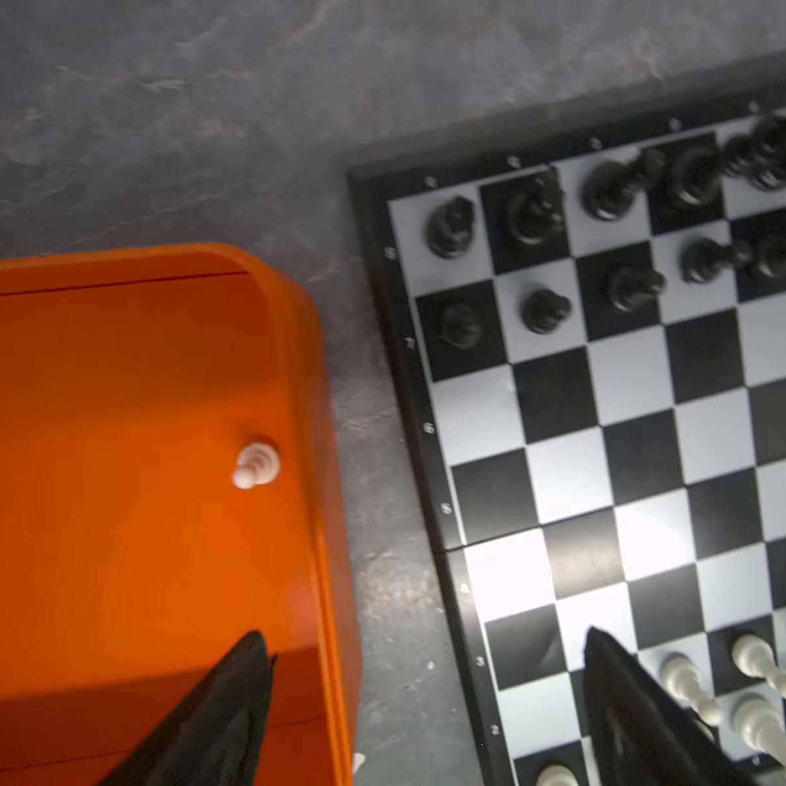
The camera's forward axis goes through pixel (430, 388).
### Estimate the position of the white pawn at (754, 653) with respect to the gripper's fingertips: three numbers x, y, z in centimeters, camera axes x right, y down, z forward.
14.0, 5.0, 9.3

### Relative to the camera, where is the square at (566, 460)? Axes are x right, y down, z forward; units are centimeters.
5.5, 2.3, 17.7

